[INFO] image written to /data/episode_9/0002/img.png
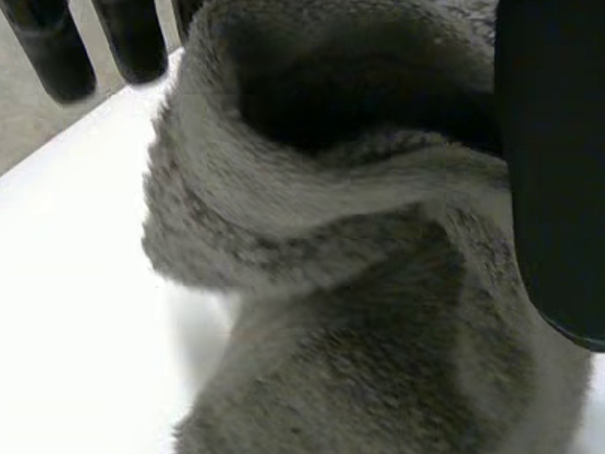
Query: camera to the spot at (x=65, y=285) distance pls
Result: ~13.1 inches
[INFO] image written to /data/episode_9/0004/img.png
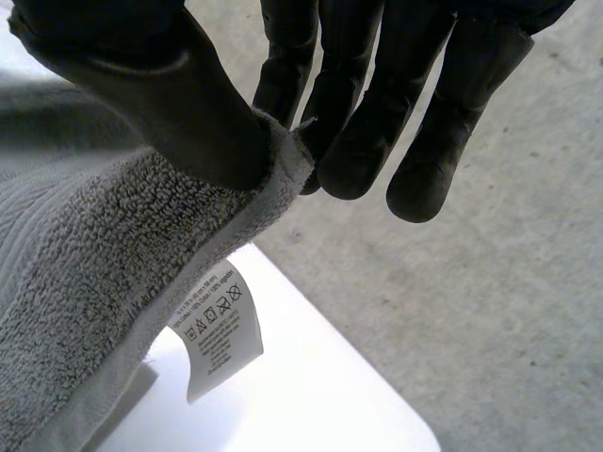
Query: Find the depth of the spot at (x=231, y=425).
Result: ~14.4 inches
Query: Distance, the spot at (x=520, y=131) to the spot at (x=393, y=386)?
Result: ~19.2 inches
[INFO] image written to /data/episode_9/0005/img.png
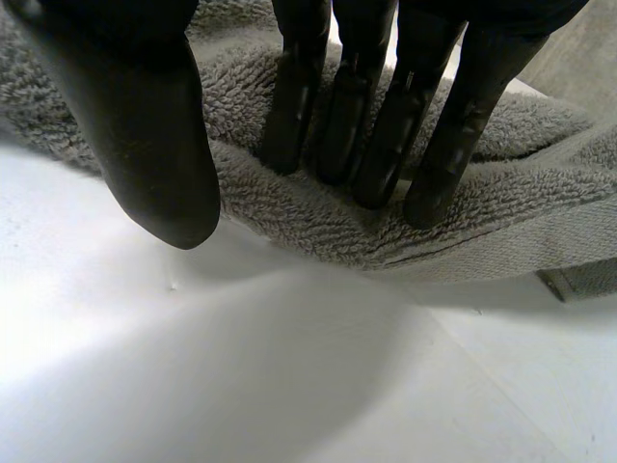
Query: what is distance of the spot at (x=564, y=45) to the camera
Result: ~20.8 inches
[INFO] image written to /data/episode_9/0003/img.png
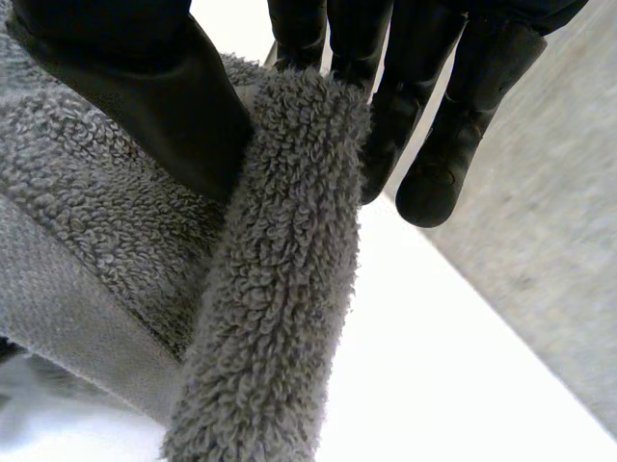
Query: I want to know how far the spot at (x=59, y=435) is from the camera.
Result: ~9.0 inches
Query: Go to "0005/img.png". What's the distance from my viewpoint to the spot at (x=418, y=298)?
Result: ~5.6 inches
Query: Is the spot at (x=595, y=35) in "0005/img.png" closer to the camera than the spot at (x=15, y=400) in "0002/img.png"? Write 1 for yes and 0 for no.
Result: 0
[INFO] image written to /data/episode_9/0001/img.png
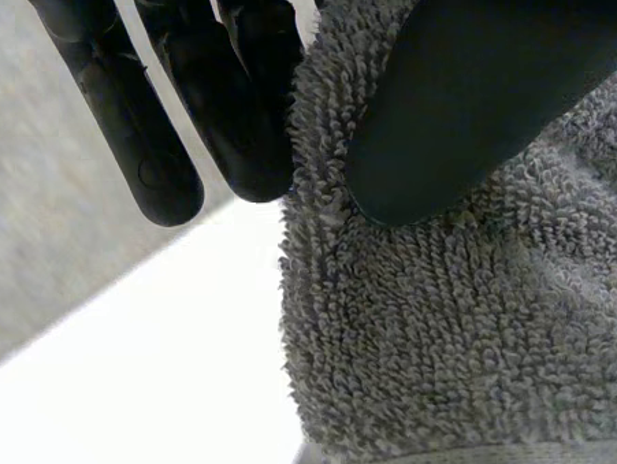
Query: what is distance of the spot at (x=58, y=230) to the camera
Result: ~26.0 inches
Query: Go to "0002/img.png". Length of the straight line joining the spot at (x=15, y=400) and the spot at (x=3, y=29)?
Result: ~16.7 inches
